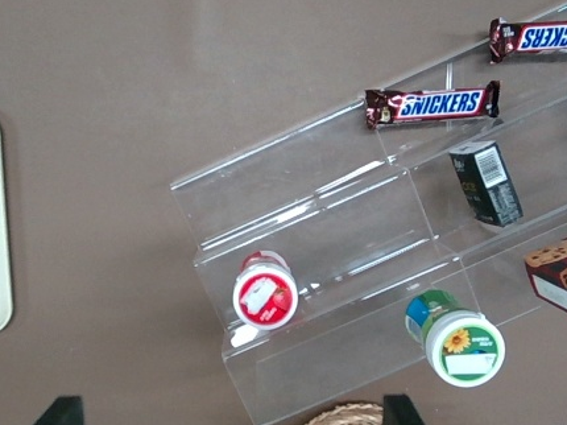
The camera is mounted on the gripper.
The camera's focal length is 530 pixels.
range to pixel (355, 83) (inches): 22.4
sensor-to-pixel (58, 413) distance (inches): 4.9
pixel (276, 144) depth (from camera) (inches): 22.5
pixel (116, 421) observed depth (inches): 23.9
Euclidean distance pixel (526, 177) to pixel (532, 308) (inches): 5.8
